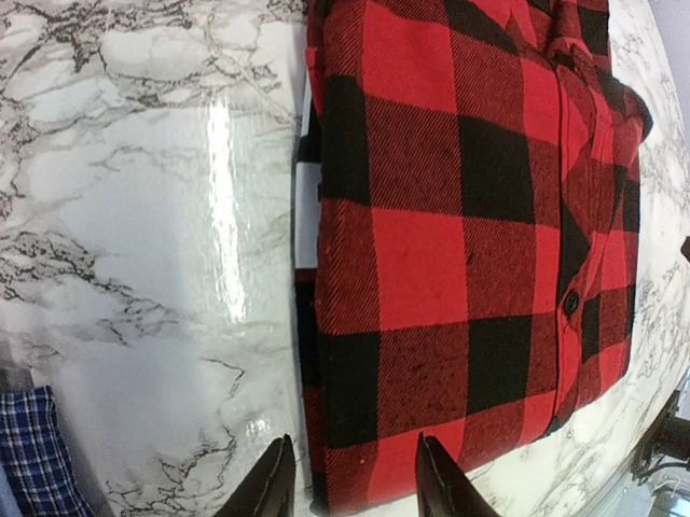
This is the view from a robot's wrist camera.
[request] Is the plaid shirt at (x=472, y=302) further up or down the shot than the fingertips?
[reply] up
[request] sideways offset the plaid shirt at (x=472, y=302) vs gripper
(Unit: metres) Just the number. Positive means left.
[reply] -0.044
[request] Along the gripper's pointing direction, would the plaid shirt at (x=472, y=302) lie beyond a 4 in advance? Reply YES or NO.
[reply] NO
